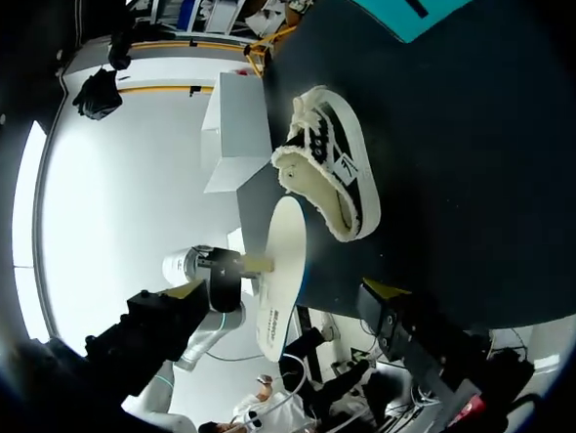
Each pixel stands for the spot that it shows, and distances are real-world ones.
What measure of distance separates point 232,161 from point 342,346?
1.641m

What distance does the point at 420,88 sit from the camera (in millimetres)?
180

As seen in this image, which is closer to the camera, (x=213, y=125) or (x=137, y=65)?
(x=213, y=125)

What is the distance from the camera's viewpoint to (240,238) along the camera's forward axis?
1.344 m

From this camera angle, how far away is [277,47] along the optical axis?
163.0 cm

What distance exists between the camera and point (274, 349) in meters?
0.250

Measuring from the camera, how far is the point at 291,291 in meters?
0.234

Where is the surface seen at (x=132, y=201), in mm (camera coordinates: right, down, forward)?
(-1206, -106, 1260)

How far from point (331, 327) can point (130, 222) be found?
1.795m

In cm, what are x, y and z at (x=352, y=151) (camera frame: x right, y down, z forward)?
(8.9, -8.9, 26.1)

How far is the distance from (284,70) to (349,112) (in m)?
0.296

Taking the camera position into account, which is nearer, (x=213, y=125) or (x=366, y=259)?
(x=366, y=259)

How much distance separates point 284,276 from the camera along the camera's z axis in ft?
0.815

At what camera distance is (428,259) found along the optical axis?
0.211 metres

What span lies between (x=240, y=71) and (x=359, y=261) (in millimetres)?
2343

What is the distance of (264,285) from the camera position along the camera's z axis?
280 millimetres

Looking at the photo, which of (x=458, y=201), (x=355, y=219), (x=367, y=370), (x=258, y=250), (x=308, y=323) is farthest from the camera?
(x=308, y=323)

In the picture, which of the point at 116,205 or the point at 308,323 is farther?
the point at 308,323

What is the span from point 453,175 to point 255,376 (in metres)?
1.991

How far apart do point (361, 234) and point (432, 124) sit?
0.573 feet

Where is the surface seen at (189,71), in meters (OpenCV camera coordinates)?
(-1.027, -1.513, 1.581)

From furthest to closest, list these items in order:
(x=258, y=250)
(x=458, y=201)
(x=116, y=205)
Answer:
(x=116, y=205)
(x=258, y=250)
(x=458, y=201)

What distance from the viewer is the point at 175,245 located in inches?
54.14
